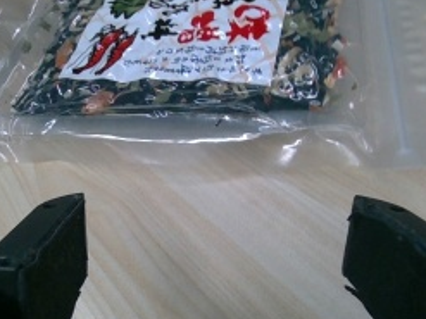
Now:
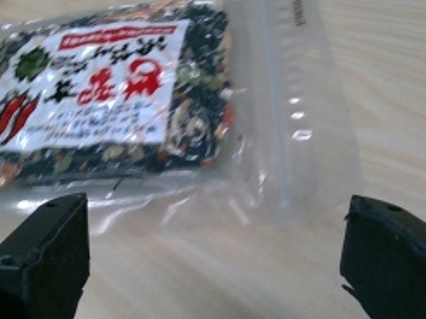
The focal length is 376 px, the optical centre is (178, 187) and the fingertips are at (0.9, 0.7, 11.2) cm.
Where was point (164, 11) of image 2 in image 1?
out of view
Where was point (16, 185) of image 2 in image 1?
[113, 111]
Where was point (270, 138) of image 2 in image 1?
[387, 90]
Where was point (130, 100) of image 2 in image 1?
[234, 43]
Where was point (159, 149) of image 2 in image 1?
[265, 90]
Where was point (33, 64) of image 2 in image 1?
[130, 3]
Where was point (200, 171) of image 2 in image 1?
[310, 114]
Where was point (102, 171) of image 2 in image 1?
[205, 106]
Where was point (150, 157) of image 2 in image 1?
[257, 97]
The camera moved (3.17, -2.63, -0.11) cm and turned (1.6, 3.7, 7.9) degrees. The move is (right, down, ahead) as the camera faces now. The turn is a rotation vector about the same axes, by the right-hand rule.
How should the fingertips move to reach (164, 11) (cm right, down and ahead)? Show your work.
Match in image 1: out of view, so can't triangulate
Depth by eye ~ 24.1 cm
Right of the camera = (x - centre x) * depth / focal length = (164 - 178) * 24.1 / 376 = -0.9 cm
Down from the camera = (y - centre y) * depth / focal length = (11 - 187) * 24.1 / 376 = -11.3 cm
From the fingertips = (right, down, depth) - fingertips = (-0.9, -11.3, 24.1) - (0.9, 0.7, 11.2) = (-1.8, -12.0, 12.9) cm
Would the fingertips close on that exact spot? no
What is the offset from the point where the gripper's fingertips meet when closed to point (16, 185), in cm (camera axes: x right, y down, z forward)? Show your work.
Match in image 1: (113, 111)
Lens distortion: small
Without the rotation = (113, 111) rotated by (-1.6, -3.7, -7.9) degrees = (79, 132)
Parallax in x = 79 - 16 = 63 px
Pixels from centre = 79 - 178 = -99 px
Depth = (focal length * move right - pixels from centre * move ahead) / parallax = (376 * 3.17 - (-99) * (-0.11)) / 63 = (1191.92 - 10.89) / 63 = 1181.03 / 63 = 18.7 cm
Right of the camera = (x - centre x) * depth / focal length = (16 - 178) * 18.7 / 376 = -8.1 cm
Down from the camera = (y - centre y) * depth / focal length = (185 - 187) * 18.7 / 376 = -0.1 cm
From the fingertips = (right, down, depth) - fingertips = (-8.1, -0.1, 18.7) - (0.9, 0.7, 11.2) = (-9.0, -0.8, 7.5) cm
Would the fingertips close on that exact spot? no
